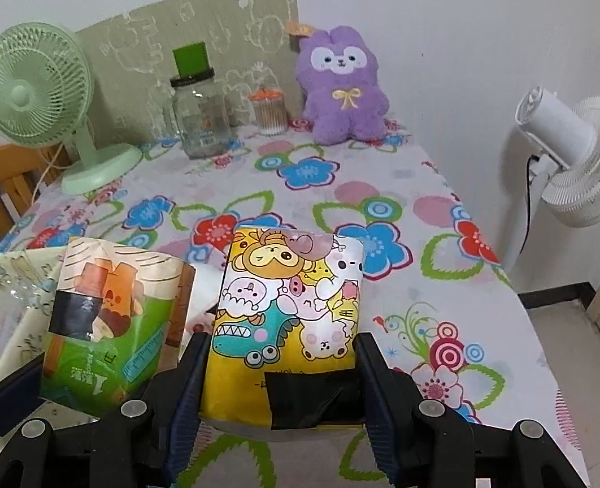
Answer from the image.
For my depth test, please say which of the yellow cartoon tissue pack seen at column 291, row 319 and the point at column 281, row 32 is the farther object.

point at column 281, row 32

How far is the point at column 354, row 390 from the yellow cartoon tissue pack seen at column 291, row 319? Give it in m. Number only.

0.03

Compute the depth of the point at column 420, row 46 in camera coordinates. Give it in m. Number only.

0.55

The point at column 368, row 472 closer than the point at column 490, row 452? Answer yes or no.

No.

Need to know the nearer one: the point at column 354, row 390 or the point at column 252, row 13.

point at column 354, row 390

